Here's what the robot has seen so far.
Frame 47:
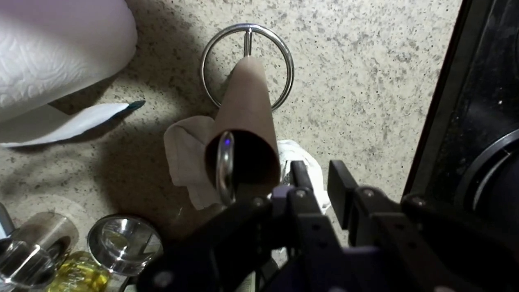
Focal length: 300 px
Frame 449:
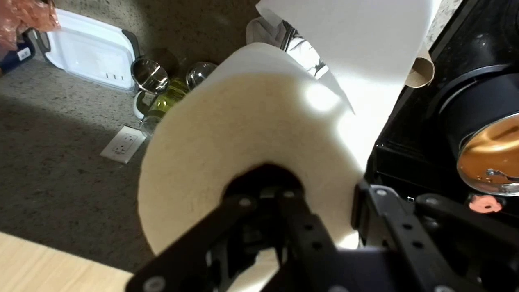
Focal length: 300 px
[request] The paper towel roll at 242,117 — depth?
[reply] 12.7 cm
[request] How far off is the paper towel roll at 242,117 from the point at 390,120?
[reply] 71.4 cm
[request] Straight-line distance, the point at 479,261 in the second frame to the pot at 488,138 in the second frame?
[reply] 76.1 cm
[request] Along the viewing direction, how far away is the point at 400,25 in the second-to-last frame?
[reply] 40.8 cm
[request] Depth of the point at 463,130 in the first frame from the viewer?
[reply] 42.3 cm
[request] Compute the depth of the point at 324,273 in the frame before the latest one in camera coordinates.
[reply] 7.5 cm
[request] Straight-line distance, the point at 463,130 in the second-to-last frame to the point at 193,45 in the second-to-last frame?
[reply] 39.7 cm
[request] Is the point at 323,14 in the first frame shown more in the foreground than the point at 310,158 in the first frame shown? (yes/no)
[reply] yes
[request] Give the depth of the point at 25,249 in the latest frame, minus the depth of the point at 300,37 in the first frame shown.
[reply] -12.5 cm
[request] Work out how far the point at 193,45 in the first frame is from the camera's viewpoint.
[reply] 41.9 cm
